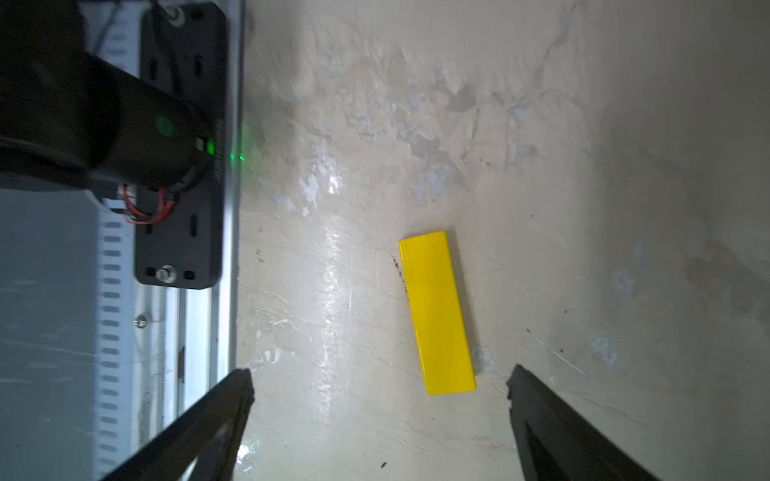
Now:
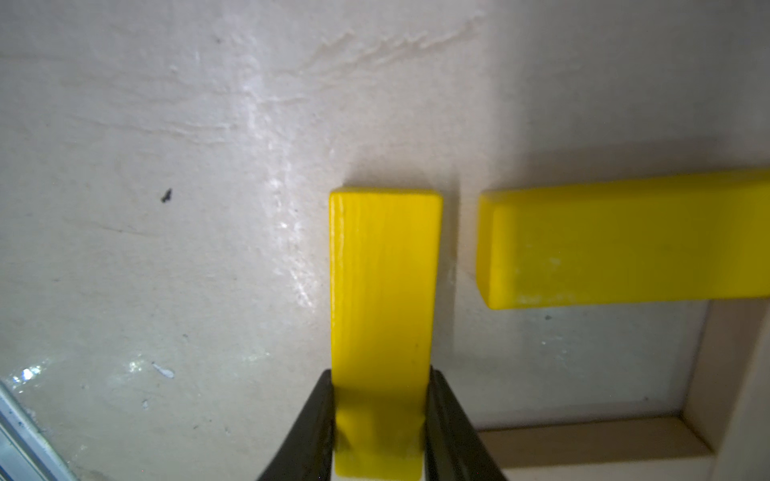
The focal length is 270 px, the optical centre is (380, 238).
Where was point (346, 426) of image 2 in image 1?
out of view
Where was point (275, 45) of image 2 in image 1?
[447, 430]
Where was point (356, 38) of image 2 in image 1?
[482, 439]
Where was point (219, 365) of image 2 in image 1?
out of view
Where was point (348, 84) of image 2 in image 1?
[475, 453]
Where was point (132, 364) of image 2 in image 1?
out of view
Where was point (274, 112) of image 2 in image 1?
[439, 452]
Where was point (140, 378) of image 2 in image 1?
out of view
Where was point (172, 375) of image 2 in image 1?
out of view
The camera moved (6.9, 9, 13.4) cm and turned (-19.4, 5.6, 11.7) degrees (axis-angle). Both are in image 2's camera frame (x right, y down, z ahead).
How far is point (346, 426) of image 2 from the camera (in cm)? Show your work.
Match in image 1: out of view, so can't triangulate
Depth ≈ 8.4 cm
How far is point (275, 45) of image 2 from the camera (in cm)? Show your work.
Match in image 1: (447, 430)
Lens distortion: small, but non-square pixels can throw off triangulation
Depth ≈ 7.1 cm
